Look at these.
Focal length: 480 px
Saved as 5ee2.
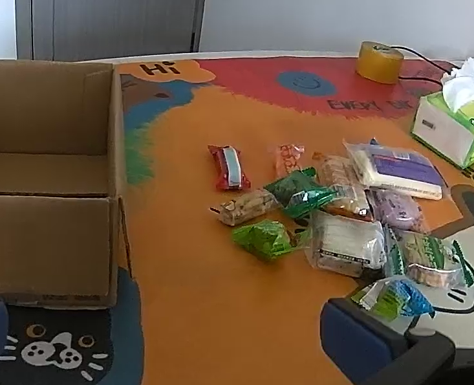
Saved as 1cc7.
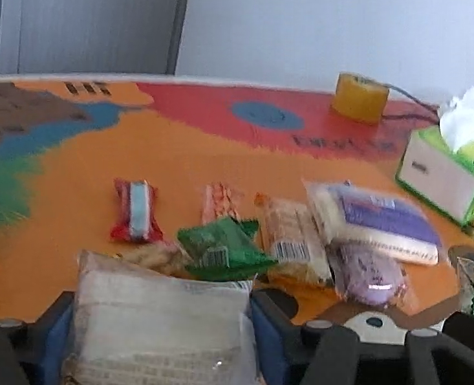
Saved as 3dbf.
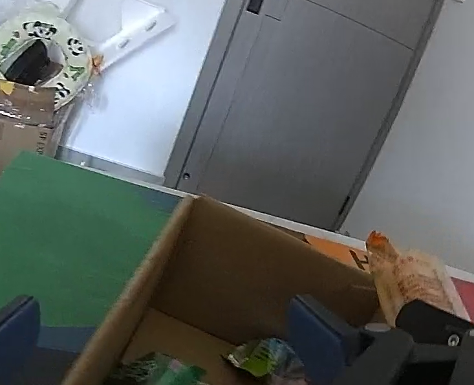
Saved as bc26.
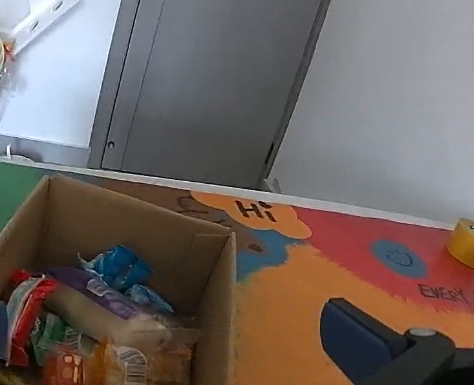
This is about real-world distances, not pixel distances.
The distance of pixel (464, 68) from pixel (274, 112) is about 41.8in.
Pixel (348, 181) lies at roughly 68.1in from the camera.
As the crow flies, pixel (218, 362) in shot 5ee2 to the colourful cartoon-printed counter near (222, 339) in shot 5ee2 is 0.7in.
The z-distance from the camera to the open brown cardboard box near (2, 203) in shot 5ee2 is 9.4in.
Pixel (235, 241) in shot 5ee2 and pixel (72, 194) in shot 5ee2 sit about 5.6in from each other.
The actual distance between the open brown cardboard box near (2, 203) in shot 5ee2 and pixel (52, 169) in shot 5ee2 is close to 7.2in.
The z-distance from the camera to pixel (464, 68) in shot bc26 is 49.2in.
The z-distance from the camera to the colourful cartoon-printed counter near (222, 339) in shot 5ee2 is 12.4in.
